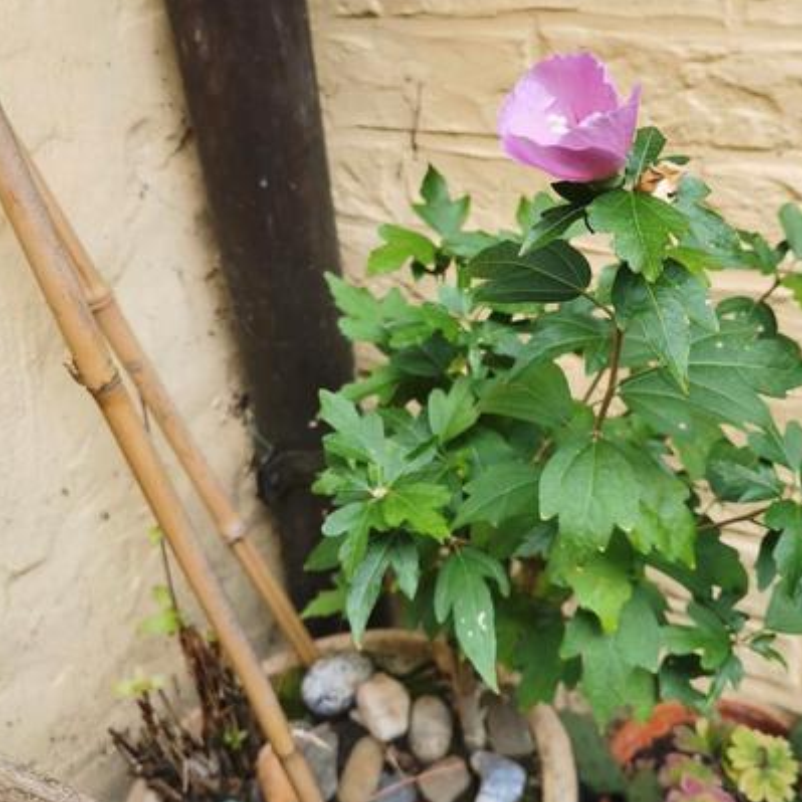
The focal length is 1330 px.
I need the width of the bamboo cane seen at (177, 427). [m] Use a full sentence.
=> The real width of the bamboo cane seen at (177, 427) is roughly 0.014 m.
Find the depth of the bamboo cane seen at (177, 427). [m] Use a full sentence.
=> From the look of it, the bamboo cane seen at (177, 427) is 0.797 m from the camera.
